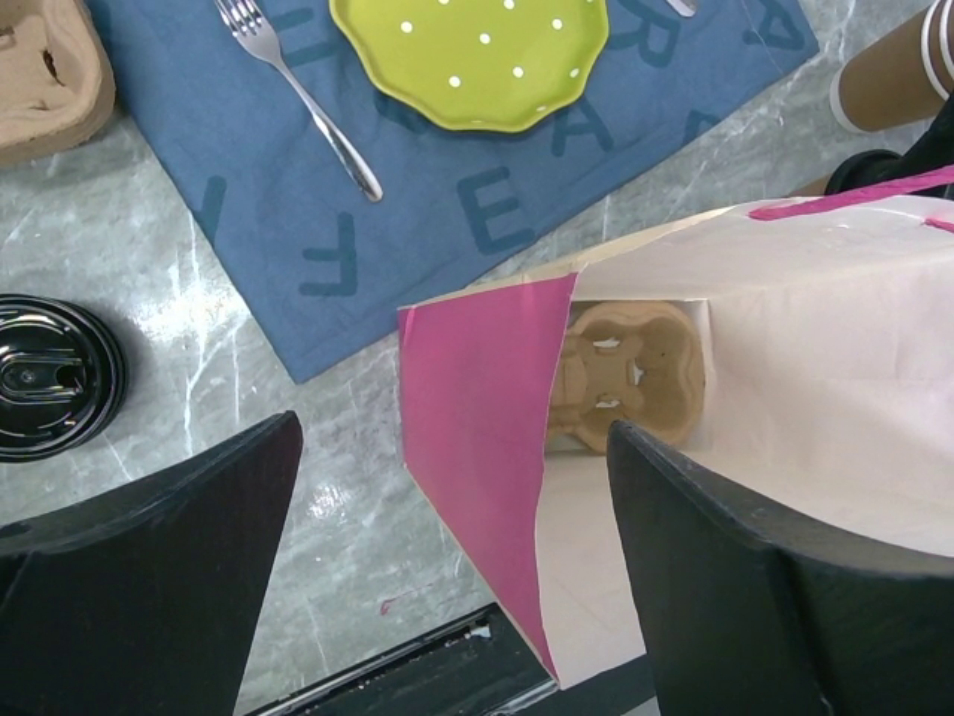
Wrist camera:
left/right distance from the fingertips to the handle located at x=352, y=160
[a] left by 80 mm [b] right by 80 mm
a
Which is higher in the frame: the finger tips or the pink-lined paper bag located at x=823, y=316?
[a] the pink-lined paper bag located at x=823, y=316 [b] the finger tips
a
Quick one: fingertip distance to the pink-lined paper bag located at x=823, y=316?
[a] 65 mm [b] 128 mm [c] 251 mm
c
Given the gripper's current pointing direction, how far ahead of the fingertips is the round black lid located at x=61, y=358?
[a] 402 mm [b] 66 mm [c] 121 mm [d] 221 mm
c
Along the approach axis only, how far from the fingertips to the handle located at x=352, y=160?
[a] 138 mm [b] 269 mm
b
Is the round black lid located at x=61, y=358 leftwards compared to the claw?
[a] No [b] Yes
b
